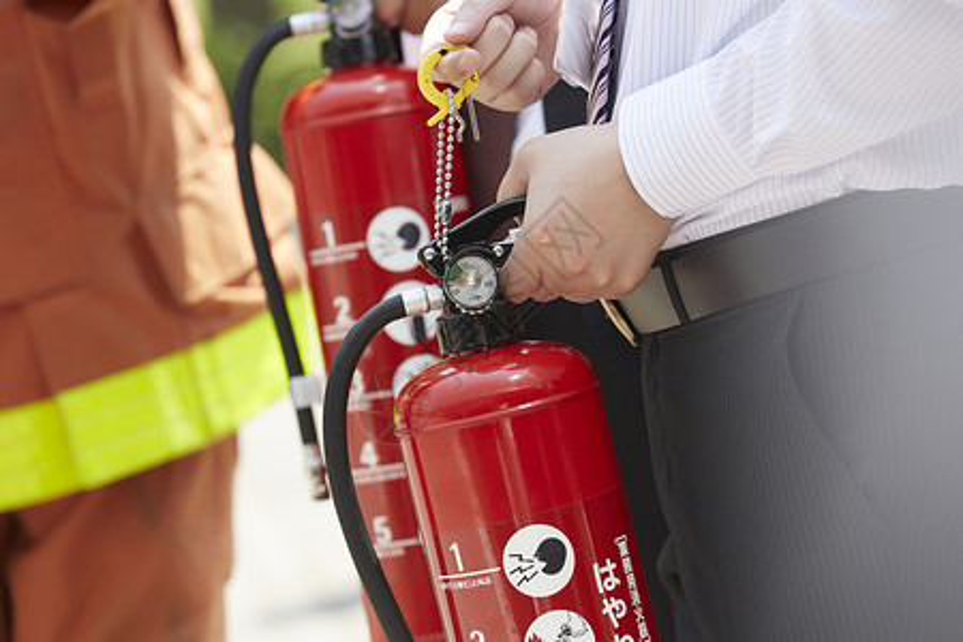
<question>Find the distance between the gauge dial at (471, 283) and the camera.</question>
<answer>145 centimeters.</answer>
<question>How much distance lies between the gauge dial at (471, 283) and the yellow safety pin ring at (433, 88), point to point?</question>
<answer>14 centimeters.</answer>
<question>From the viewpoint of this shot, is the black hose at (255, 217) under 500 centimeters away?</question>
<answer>Yes.</answer>
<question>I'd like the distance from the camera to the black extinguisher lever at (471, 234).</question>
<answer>147 centimeters.</answer>
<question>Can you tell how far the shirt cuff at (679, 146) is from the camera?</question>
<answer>132 centimeters.</answer>
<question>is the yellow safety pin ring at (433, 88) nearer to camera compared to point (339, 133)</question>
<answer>Yes.</answer>
